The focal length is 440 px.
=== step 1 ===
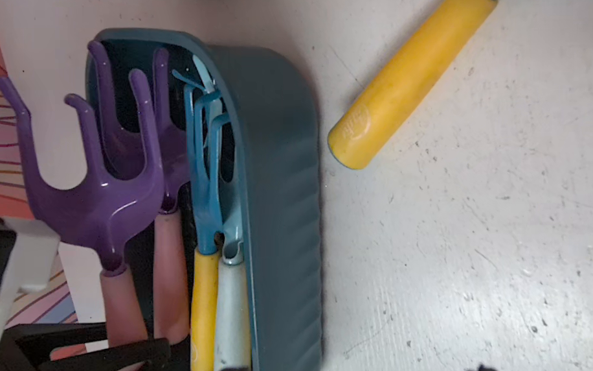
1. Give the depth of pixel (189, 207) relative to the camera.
Around 13.5 inches.
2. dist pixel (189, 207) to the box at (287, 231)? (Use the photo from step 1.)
Around 5.0 inches.
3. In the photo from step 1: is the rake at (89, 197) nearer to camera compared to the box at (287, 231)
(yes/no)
No.
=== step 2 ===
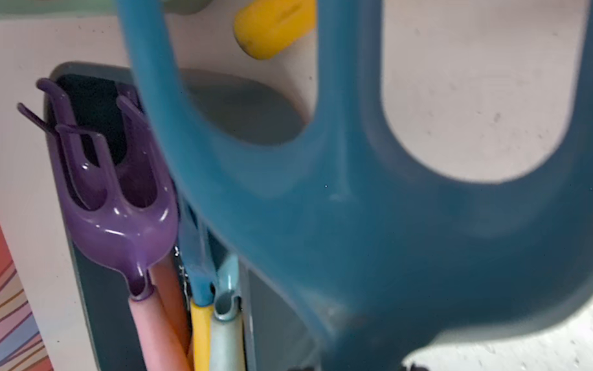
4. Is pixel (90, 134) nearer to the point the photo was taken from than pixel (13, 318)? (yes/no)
Yes.
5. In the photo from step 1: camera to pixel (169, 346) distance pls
Around 13.3 inches.
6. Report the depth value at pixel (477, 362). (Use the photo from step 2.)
Around 8.0 inches.
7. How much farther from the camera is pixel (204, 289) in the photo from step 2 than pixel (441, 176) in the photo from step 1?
2.8 inches.
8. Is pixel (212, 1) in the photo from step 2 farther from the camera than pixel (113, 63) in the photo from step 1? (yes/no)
No.
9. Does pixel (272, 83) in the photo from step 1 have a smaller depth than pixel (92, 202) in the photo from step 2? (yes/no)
Yes.
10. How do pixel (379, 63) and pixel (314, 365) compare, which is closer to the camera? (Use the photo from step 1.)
Pixel (379, 63).
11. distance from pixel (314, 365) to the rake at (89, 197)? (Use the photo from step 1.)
Around 6.9 inches.
